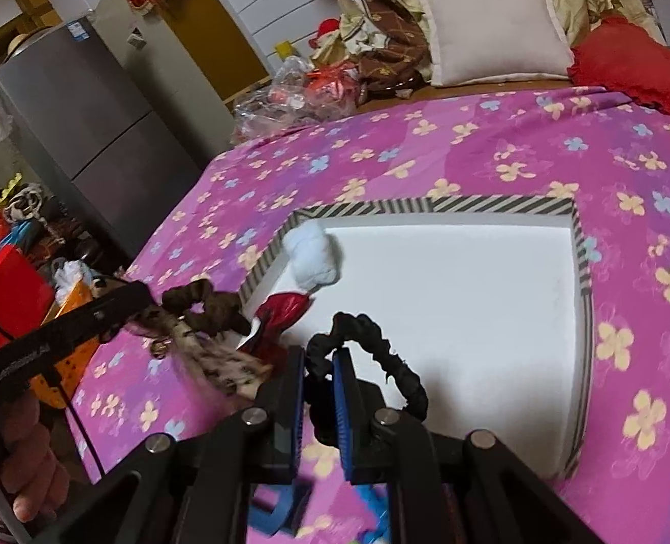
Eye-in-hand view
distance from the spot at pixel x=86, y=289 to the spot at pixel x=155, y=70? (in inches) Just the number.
58.5
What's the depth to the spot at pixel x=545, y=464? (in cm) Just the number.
13.5
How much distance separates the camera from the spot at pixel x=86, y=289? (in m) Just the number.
0.489
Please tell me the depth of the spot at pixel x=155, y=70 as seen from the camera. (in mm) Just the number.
1256
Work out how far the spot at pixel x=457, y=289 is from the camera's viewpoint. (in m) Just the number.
0.254
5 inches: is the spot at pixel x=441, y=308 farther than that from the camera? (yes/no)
yes
